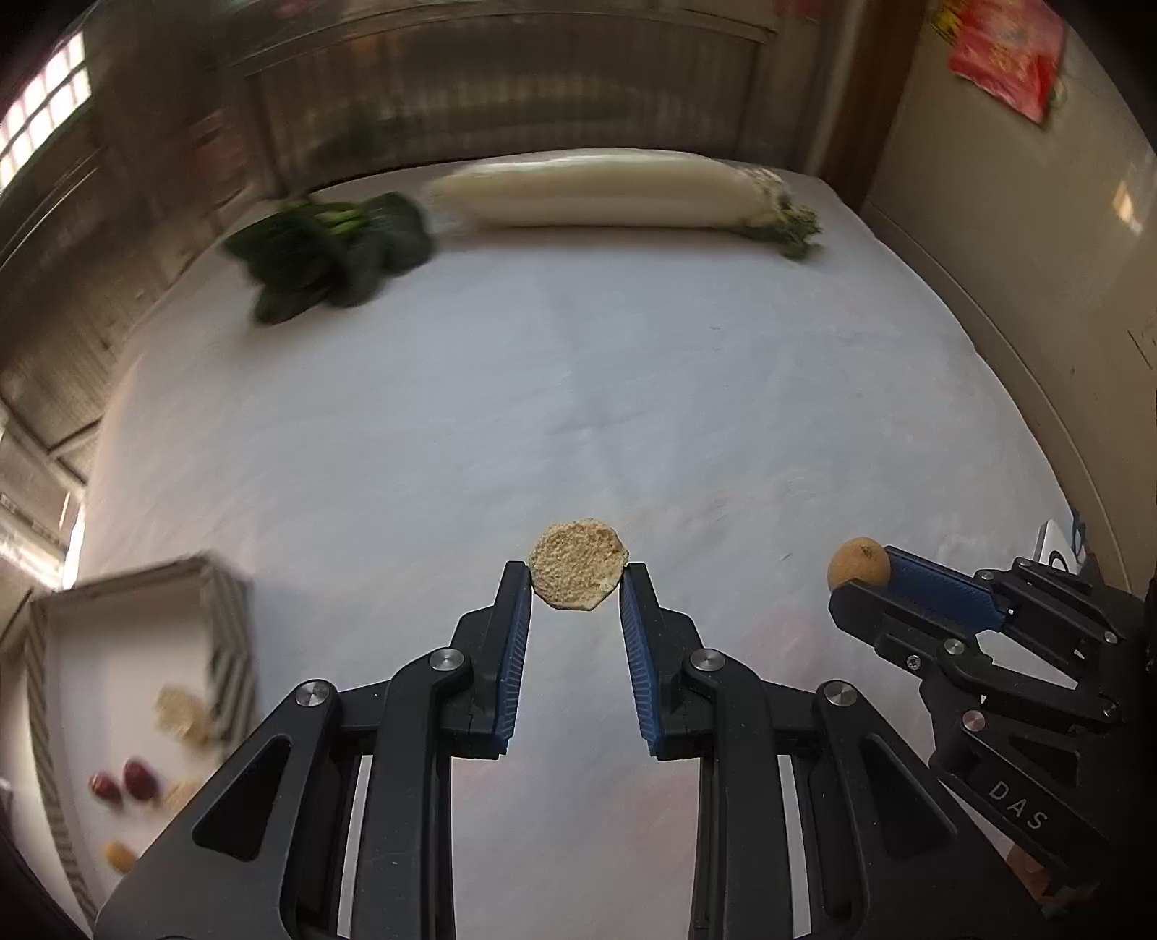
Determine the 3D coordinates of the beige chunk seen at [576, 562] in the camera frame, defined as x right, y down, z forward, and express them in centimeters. (0.1, 2.5, 11.9)
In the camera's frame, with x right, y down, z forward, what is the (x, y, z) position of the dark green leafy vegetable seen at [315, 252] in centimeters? (-20.0, -17.1, 27.4)
